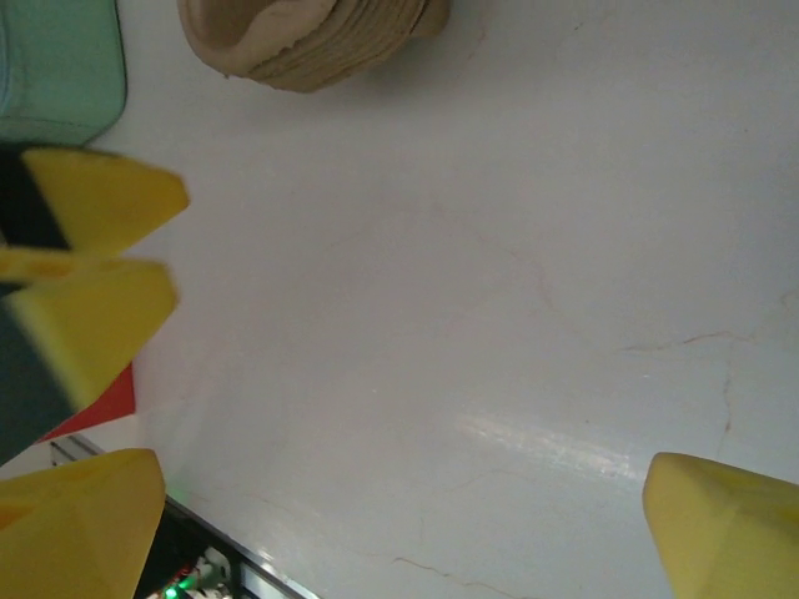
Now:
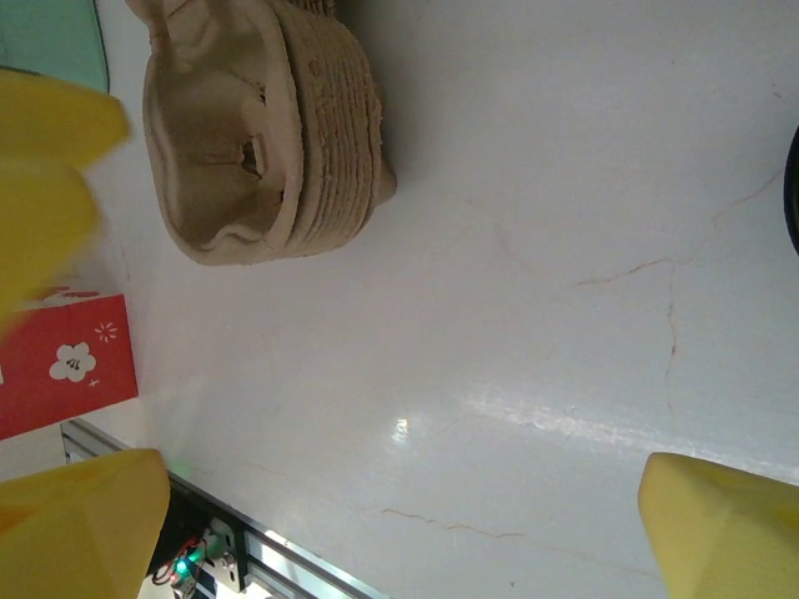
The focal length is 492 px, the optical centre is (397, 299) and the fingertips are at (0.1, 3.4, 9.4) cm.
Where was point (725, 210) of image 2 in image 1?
[795, 290]
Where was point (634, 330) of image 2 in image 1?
[685, 402]
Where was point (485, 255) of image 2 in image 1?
[524, 308]
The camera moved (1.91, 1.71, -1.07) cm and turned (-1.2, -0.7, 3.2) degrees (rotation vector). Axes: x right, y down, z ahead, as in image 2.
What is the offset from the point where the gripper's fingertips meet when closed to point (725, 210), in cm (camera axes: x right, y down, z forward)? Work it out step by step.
Same point in image 1: (795, 290)
Lens distortion: small
With the camera's turn undone = (795, 290) rotated by (1.2, 0.7, -3.2) degrees = (804, 257)
Disparity in x = 804 - 725 = 79 px
Pixels from centre = 804 - 397 = 407 px
Depth = (focal length * move right - pixels from centre * move ahead) / disparity = (492 * 1.91 - 407 * (-1.07)) / 79 = (939.72 - (-435.49)) / 79 = 1375.21 / 79 = 17.4 cm
Right of the camera = (x - centre x) * depth / focal length = (725 - 397) * 17.4 / 492 = 11.6 cm
Down from the camera = (y - centre y) * depth / focal length = (210 - 299) * 17.4 / 492 = -3.1 cm
Offset = (right, down, depth) - fingertips = (11.6, -3.1, 17.4) - (0.1, 3.4, 9.4) = (11.5, -6.5, 8.0) cm
Is that point where the fingertips would close? no
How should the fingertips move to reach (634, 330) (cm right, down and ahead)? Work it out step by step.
Same point in image 1: (685, 402)
Lens distortion: small
With the camera's turn undone = (685, 402) rotated by (1.2, 0.7, -3.2) degrees = (697, 376)
Disparity in x = 697 - 634 = 63 px
Pixels from centre = 697 - 397 = 300 px
Depth = (focal length * move right - pixels from centre * move ahead) / disparity = (492 * 1.91 - 300 * (-1.07)) / 63 = (939.72 - (-321)) / 63 = 1260.72 / 63 = 20.0 cm
Right of the camera = (x - centre x) * depth / focal length = (634 - 397) * 20.0 / 492 = 9.6 cm
Down from the camera = (y - centre y) * depth / focal length = (330 - 299) * 20.0 / 492 = 1.3 cm
Offset = (right, down, depth) - fingertips = (9.6, 1.3, 20.0) - (0.1, 3.4, 9.4) = (9.5, -2.1, 10.6) cm
Is that point where the fingertips would close? no
